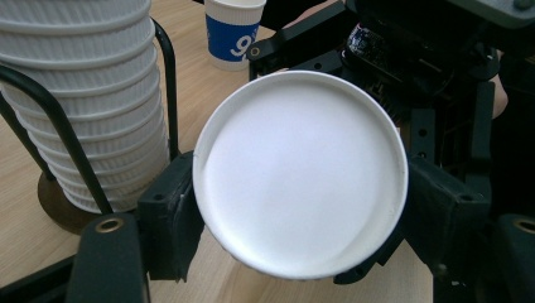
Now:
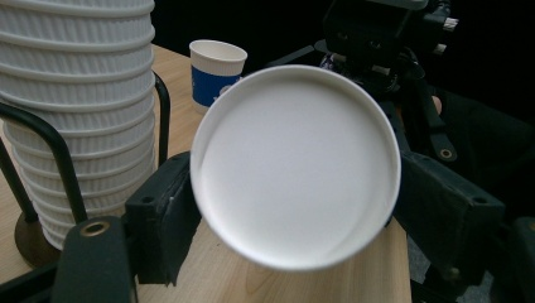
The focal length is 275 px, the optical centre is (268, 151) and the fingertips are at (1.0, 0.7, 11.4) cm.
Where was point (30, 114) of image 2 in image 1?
[17, 72]
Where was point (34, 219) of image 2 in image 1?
[53, 178]
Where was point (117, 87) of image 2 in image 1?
[108, 39]
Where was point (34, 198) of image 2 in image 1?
[48, 161]
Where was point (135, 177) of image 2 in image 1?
[143, 138]
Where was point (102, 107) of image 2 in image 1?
[94, 64]
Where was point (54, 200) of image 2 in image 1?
[65, 162]
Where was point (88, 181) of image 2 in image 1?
[93, 143]
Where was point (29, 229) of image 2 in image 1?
[50, 187]
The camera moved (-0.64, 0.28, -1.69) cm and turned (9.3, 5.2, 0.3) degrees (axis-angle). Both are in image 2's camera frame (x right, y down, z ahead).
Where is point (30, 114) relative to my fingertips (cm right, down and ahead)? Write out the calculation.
Same point in image 1: (17, 72)
Lens distortion: small
With the camera's turn undone = (17, 72) rotated by (-9.3, -5.2, -0.3) degrees = (-23, 115)
Shift in x = -23 - 30 = -53 px
Pixels from centre = -23 - 268 = -291 px
Depth = (focal length · move right - pixels from centre · move ahead) / shift = (275 · (-0.64) - (-291) · (-1.69)) / (-53) = (-176 - 491.79) / (-53) = -667.79 / (-53) = 12.6 cm
Right of the camera = (x - centre x) · depth / focal length = (30 - 268) · 12.6 / 275 = -10.9 cm
Down from the camera = (y - centre y) · depth / focal length = (114 - 151) · 12.6 / 275 = -1.7 cm
Offset = (right, down, depth) - fingertips = (-10.9, -1.7, 12.6) - (1.0, 0.7, 11.4) = (-11.9, -2.4, 1.2) cm
Would closing now pinch that exact spot? no
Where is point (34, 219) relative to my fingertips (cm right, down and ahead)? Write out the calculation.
Same point in image 1: (53, 178)
Lens distortion: small
With the camera's turn undone = (53, 178) rotated by (-9.3, -5.2, -0.3) degrees = (2, 230)
Shift in x = 2 - 34 = -32 px
Pixels from centre = 2 - 268 = -266 px
Depth = (focal length · move right - pixels from centre · move ahead) / shift = (275 · (-0.64) - (-266) · (-1.69)) / (-32) = (-176 - 449.54) / (-32) = -625.54 / (-32) = 19.5 cm
Right of the camera = (x - centre x) · depth / focal length = (34 - 268) · 19.5 / 275 = -16.6 cm
Down from the camera = (y - centre y) · depth / focal length = (219 - 151) · 19.5 / 275 = 4.8 cm
Offset = (right, down, depth) - fingertips = (-16.6, 4.8, 19.5) - (1.0, 0.7, 11.4) = (-17.6, 4.1, 8.1) cm
Would closing now pinch that exact spot? no
